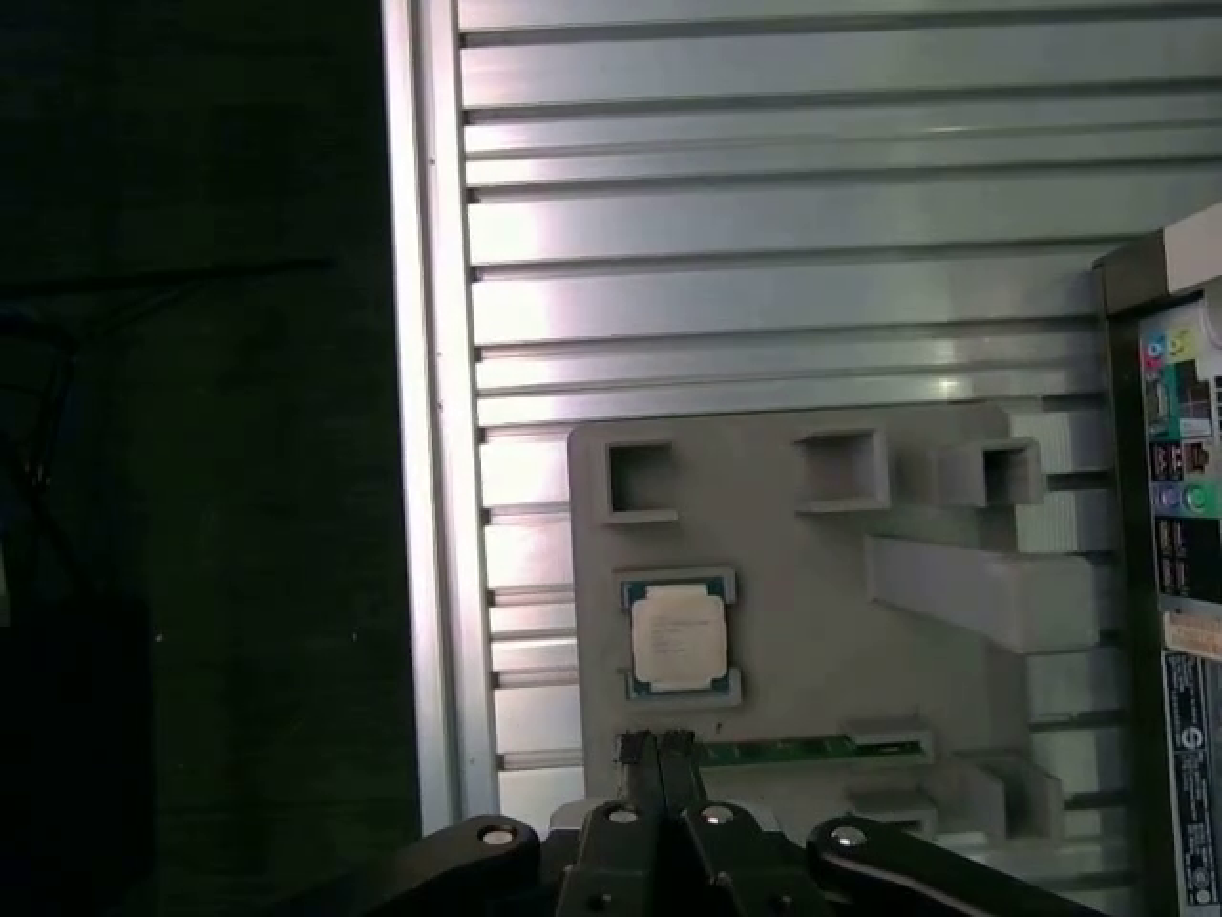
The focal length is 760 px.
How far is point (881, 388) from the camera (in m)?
0.375
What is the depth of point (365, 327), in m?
1.199
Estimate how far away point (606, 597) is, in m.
0.361
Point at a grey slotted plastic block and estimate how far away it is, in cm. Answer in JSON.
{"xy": [1003, 597], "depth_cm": 23.0}
